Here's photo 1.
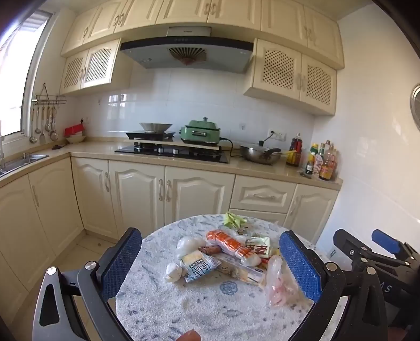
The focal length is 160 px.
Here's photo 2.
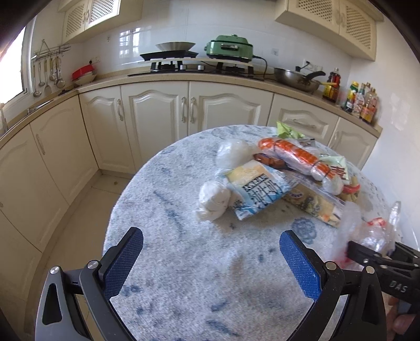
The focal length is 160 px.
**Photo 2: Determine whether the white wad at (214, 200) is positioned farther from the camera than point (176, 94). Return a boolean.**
False

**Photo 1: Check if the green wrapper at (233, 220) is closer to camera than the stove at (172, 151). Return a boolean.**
True

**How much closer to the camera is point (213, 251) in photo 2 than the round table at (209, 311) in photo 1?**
51 millimeters

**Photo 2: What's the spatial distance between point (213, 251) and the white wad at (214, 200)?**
Approximately 57 millimeters

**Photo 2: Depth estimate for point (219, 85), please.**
Approximately 676 millimeters

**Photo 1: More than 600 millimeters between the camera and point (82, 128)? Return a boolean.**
True

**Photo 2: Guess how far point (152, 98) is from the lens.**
Approximately 751 millimeters

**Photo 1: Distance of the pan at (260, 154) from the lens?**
Approximately 1068 millimeters

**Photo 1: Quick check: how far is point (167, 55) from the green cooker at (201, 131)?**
Approximately 711 millimeters

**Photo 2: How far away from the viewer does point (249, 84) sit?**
Approximately 652 millimeters

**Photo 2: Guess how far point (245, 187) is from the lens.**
Approximately 208 millimeters

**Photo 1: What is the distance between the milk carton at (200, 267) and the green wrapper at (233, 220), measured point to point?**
Approximately 230 millimeters

